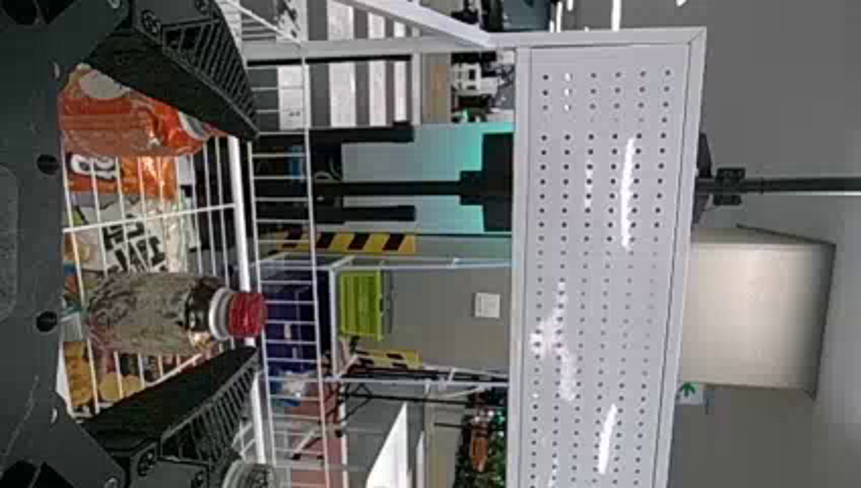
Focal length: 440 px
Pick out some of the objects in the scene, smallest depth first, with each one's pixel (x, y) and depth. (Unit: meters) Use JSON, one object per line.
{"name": "orange snack bag", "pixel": [100, 116], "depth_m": 0.297}
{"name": "plastic bottle with red cap", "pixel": [153, 314], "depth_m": 0.324}
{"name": "white perforated metal panel", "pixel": [604, 198], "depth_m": 0.491}
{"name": "orange snack bag", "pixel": [155, 177], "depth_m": 0.517}
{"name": "green plastic crate", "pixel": [360, 293], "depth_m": 2.003}
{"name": "green exit sign", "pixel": [689, 393], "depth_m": 2.982}

